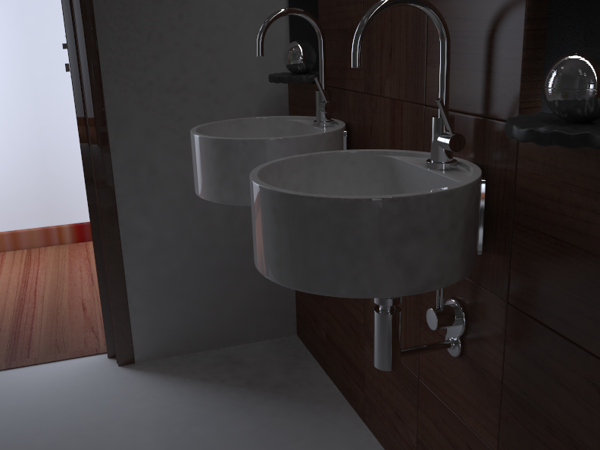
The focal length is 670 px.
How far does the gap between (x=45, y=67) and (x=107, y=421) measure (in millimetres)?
2161

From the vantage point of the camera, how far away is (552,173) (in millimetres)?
1055

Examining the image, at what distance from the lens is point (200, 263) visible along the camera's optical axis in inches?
92.2

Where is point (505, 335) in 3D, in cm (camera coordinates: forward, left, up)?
(123, -37, -20)

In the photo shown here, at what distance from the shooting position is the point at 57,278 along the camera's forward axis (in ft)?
10.5

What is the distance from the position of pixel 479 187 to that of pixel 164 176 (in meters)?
1.31

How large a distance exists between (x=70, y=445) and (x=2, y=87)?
221cm

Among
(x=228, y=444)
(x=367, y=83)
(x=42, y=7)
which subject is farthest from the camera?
(x=42, y=7)

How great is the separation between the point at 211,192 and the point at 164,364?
0.90 meters

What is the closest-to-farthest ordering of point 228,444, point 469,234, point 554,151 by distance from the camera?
point 554,151 < point 469,234 < point 228,444

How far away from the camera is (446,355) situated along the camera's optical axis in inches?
56.9

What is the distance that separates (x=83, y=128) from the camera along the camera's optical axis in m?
2.17

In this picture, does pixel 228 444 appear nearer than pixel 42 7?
Yes

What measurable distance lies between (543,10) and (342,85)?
0.79 meters

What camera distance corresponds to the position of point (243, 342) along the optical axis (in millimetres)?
2476

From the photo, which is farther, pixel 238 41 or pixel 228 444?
pixel 238 41

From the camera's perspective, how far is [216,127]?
1.92 metres

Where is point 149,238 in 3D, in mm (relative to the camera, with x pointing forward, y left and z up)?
(2259, 509, -45)

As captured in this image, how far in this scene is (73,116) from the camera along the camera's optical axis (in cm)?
357

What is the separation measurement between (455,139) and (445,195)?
19 cm

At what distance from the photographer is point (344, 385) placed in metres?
2.09

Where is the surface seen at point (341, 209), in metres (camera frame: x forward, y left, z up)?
(1.04, -0.06, 0.02)

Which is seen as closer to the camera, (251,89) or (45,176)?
(251,89)
